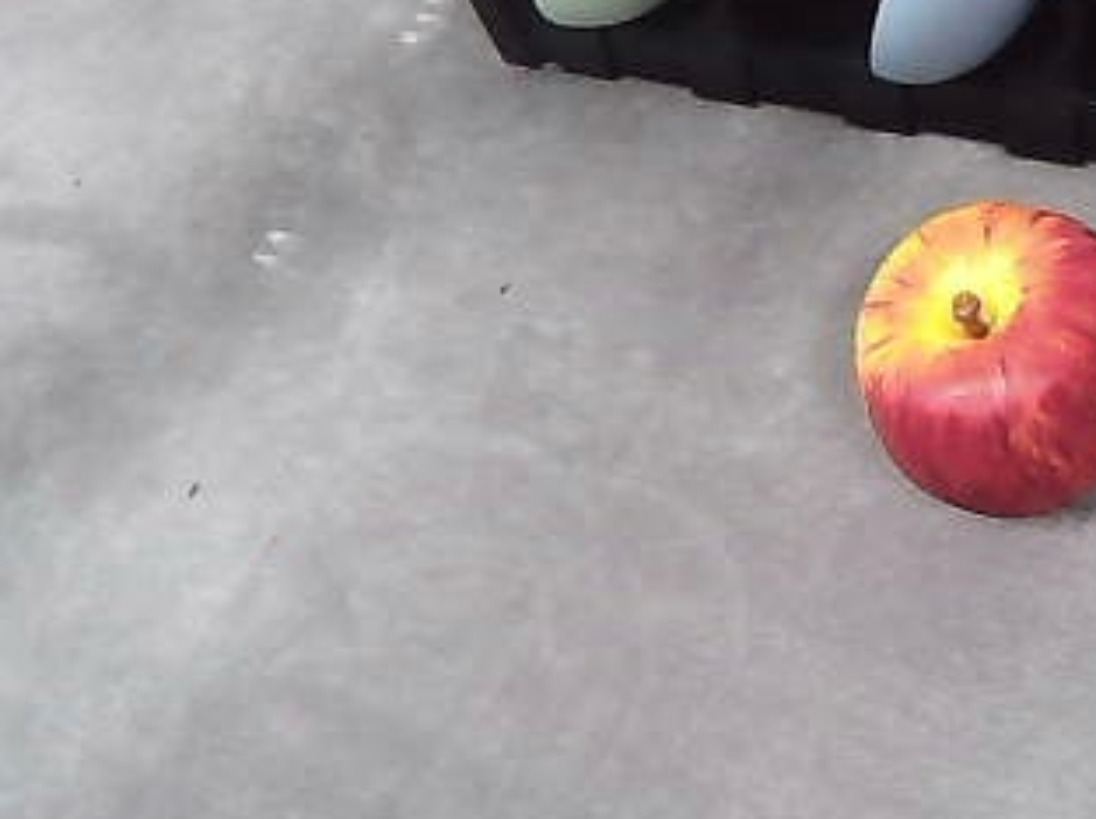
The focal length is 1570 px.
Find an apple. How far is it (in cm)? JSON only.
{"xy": [1010, 358], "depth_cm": 35.7}
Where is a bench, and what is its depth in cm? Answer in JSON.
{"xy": [400, 659], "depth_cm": 45.5}
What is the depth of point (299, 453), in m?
0.510
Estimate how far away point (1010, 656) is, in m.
0.391
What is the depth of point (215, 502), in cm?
51.2
